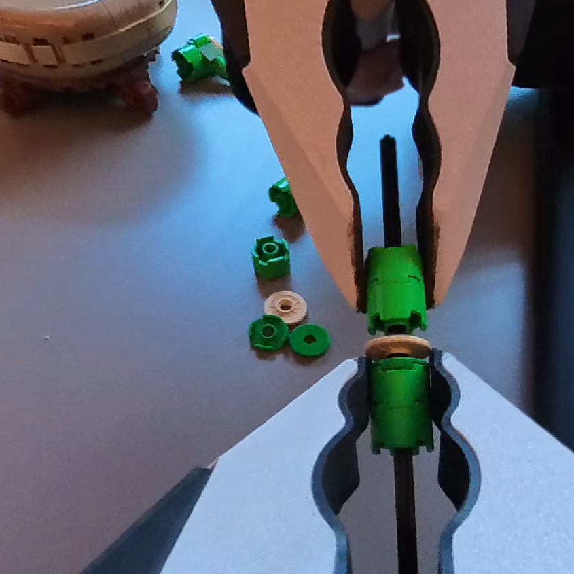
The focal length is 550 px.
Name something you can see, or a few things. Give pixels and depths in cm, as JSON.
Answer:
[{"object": "tan disc", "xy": [396, 346], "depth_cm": 13.5}]

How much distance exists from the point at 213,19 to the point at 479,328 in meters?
0.267

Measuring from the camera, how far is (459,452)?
0.301 ft

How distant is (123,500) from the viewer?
187mm

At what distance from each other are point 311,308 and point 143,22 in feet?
0.500

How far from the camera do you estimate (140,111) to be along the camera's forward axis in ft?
1.079

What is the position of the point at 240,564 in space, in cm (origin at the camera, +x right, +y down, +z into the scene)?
(-0.7, 3.9, 7.3)

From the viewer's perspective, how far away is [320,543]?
7.5 cm

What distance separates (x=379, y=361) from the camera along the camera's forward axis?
5.34 inches

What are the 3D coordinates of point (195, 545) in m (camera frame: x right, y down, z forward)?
(-0.013, 0.038, 0.079)

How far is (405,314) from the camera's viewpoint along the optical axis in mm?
138

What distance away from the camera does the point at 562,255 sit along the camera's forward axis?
230 mm

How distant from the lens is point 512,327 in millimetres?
228
